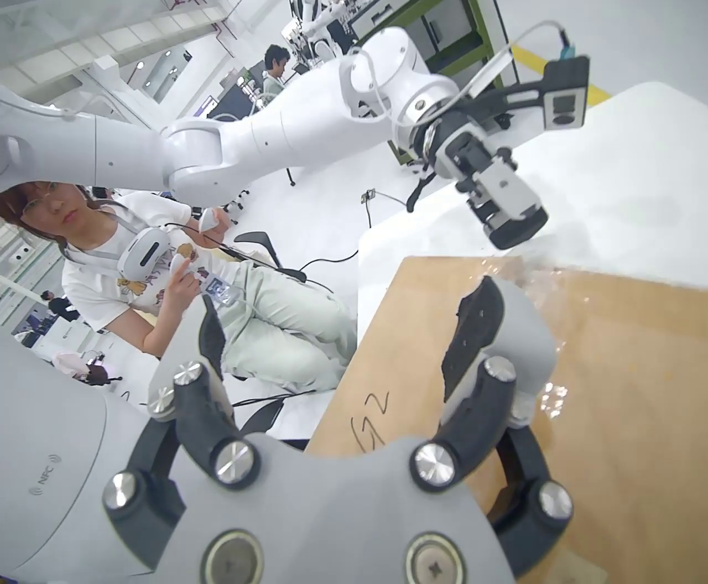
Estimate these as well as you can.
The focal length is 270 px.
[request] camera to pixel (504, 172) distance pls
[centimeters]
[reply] ~18.5cm
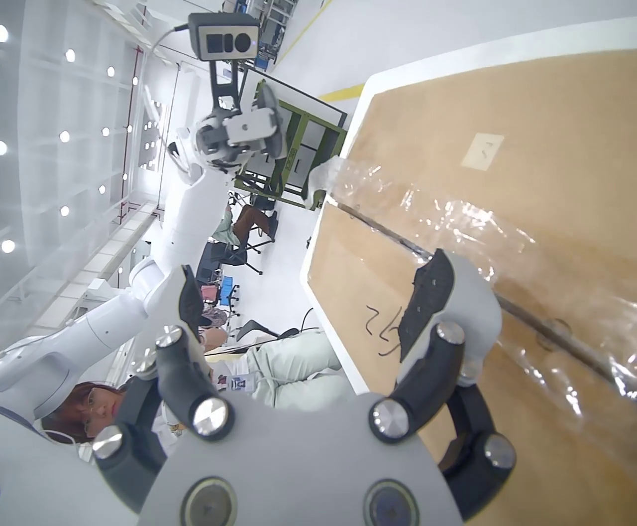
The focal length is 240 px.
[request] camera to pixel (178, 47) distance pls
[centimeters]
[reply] ~525.8cm
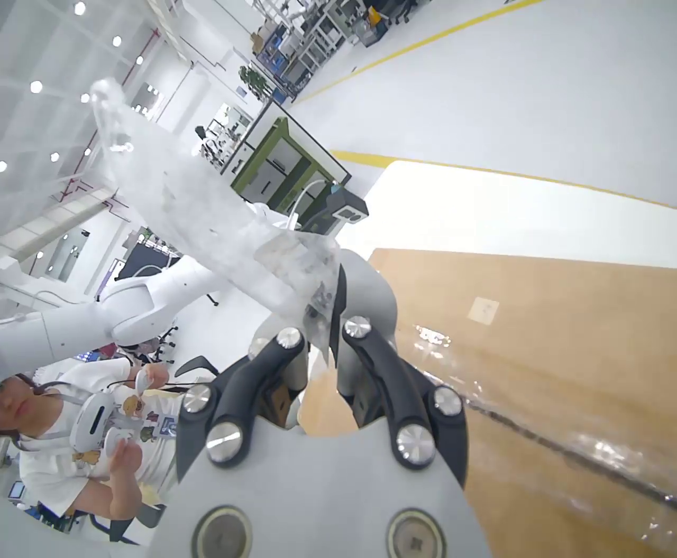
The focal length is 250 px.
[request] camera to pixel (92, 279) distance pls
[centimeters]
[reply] ~510.0cm
